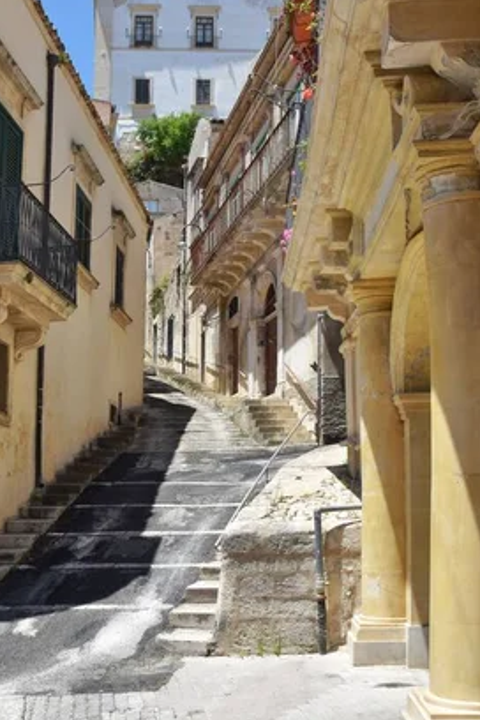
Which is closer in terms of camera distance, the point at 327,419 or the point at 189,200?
the point at 327,419

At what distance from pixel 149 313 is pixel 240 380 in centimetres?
1712

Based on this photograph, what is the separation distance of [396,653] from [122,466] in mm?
9779

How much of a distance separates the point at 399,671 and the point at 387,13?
181 inches

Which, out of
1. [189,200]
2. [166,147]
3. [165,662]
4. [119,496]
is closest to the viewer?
[165,662]

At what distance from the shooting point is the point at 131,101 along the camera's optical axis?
4841cm

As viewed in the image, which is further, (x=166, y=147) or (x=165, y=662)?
(x=166, y=147)

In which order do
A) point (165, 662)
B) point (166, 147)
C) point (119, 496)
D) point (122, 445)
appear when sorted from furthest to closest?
1. point (166, 147)
2. point (122, 445)
3. point (119, 496)
4. point (165, 662)

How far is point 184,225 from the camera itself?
1640 inches

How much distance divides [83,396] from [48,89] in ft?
17.7

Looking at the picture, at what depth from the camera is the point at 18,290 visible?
12129mm

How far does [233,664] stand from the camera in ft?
27.6

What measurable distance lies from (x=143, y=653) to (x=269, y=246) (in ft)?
50.3

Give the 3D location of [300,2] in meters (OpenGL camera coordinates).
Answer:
(0.63, 3.70, -10.79)

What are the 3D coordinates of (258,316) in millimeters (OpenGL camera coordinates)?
(440, 1032, -25223)

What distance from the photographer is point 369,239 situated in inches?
307

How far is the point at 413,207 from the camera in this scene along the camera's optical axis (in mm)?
6447

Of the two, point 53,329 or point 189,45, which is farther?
point 189,45

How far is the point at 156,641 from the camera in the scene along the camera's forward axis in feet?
30.3

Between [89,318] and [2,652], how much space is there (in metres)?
9.84

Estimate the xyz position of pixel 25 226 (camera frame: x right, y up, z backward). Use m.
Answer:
(-2.54, 1.58, -12.43)

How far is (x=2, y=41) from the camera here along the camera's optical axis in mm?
13067

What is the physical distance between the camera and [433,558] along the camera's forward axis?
16.7 ft
